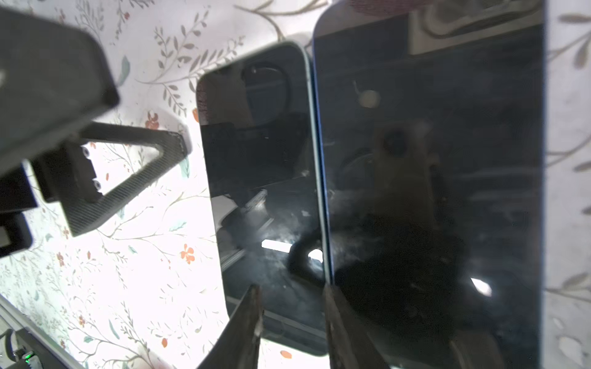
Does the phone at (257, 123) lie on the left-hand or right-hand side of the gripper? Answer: left
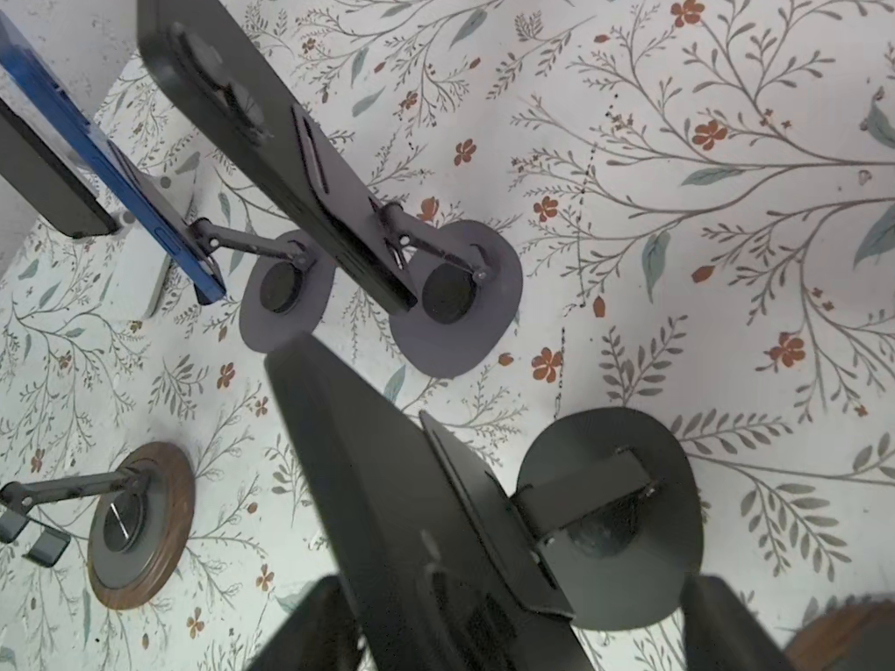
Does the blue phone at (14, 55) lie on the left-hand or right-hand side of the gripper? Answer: left
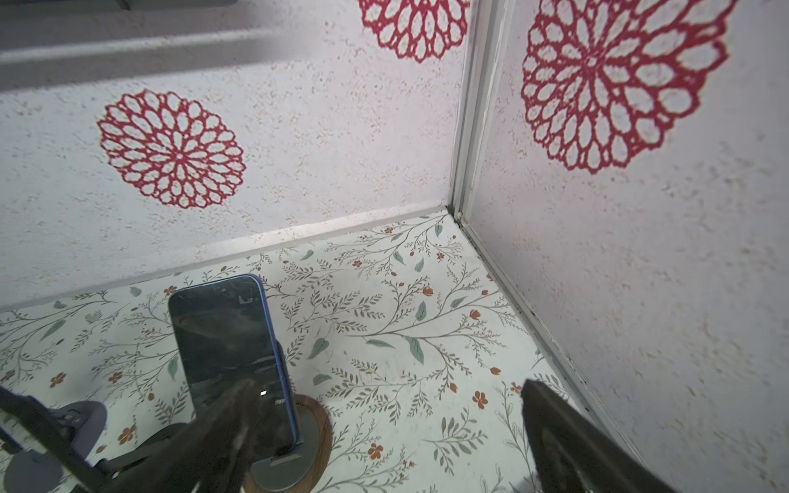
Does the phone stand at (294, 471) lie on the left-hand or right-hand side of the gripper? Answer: left
